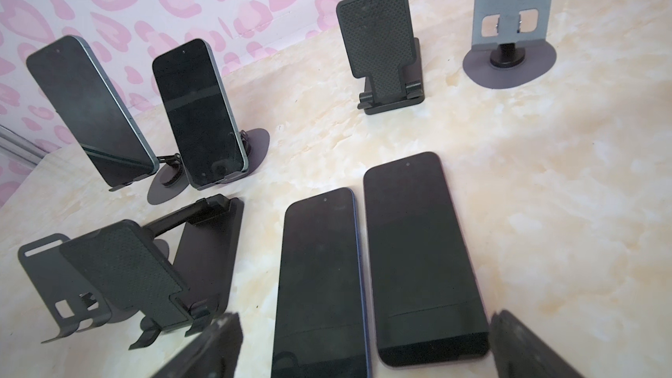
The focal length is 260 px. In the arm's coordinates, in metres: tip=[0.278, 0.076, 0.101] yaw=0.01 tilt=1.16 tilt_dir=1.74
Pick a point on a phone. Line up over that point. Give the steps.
Phone: pixel (319, 357)
Going straight down, the gripper lands at: (411, 355)
Error right in the image ≈ -0.062 m
Error up in the image ≈ 0.001 m
Image right, in the arm's axes = (cos(yaw), sin(yaw)) = (cos(0.01), sin(0.01)) = (1.000, 0.010)
Image up, in the arm's axes = (-sin(yaw), cos(yaw)) = (-0.010, 1.000)
Move = error right * image right + error up * image up = -0.062 * (1.000, 0.010) + 0.001 * (-0.010, 1.000) = (-0.062, 0.000) m
Target = tip + move = (0.278, 0.076) + (-0.062, 0.000) = (0.216, 0.076) m
Distance to move = sqrt((-0.062)^2 + 0.000^2) = 0.062 m
Lined up to begin with (within 0.02 m)? 0.062 >= 0.02, so no
